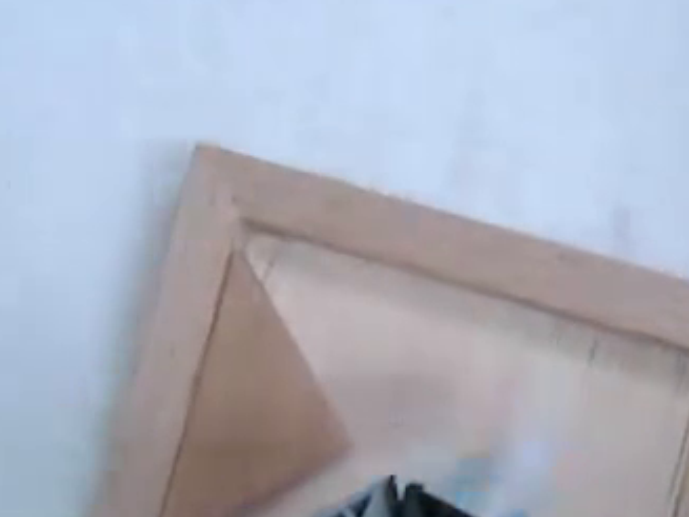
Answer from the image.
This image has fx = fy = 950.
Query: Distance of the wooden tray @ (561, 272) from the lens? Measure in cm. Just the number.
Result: 15.4
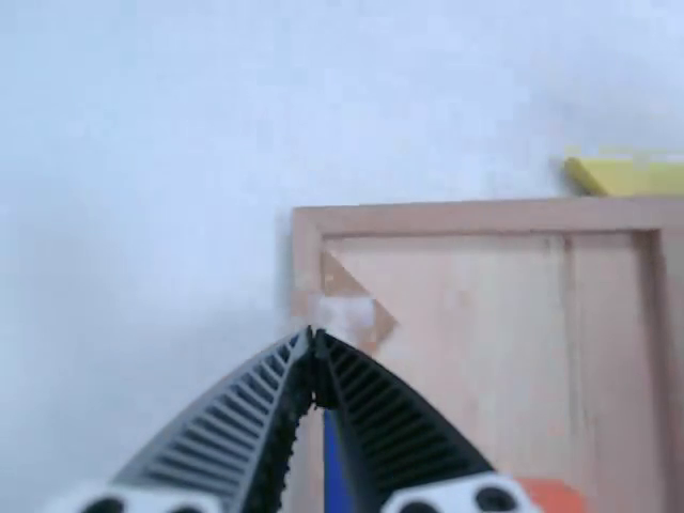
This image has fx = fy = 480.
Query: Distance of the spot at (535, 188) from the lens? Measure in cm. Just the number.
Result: 16.4
